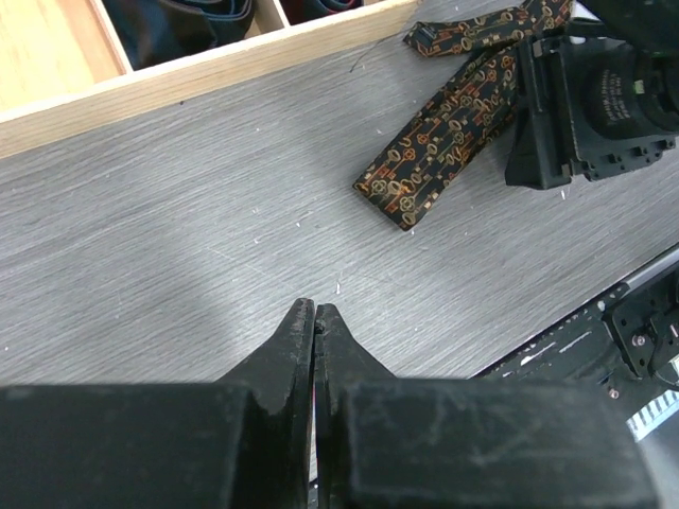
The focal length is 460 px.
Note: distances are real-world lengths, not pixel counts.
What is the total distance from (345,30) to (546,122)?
0.157 m

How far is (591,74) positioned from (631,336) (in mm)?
257

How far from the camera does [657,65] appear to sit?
0.776ft

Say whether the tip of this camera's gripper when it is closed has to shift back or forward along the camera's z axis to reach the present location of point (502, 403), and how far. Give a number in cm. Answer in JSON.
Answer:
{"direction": "back", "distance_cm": 11.5}

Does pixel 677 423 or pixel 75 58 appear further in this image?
pixel 677 423

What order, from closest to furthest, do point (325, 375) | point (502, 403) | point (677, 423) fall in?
point (502, 403) → point (325, 375) → point (677, 423)

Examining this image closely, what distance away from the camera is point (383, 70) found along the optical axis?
38.3 cm

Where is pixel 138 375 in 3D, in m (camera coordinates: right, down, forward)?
(-0.135, 0.081, 0.299)

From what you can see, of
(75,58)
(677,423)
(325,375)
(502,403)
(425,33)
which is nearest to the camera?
(502,403)

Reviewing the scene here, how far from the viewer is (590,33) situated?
28.6cm

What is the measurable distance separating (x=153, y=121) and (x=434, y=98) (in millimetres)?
225

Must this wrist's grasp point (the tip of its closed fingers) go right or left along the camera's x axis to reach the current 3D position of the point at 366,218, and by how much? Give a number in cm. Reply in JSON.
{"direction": "right", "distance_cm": 3.0}

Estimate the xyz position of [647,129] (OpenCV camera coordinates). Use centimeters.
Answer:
(17.2, -7.0, 26.2)

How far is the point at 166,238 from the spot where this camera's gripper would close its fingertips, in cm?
20.2

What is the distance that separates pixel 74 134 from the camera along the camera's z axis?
0.301 meters

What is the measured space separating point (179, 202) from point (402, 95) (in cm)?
20.2

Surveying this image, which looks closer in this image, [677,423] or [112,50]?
[112,50]

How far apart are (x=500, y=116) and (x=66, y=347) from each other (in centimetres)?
37.8

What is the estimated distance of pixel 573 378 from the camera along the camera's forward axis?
40.8 cm

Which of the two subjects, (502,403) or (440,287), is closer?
(502,403)

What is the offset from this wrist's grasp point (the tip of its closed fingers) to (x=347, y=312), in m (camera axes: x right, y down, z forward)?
(0.015, 0.025, 0.201)

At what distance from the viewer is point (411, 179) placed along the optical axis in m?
0.340

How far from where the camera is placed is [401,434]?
3.2 centimetres

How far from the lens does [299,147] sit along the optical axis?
35.2 centimetres

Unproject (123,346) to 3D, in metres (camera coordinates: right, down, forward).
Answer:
(-0.144, 0.061, 0.299)

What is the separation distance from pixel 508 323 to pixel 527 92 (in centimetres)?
18.8

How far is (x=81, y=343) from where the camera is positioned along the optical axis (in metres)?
0.291
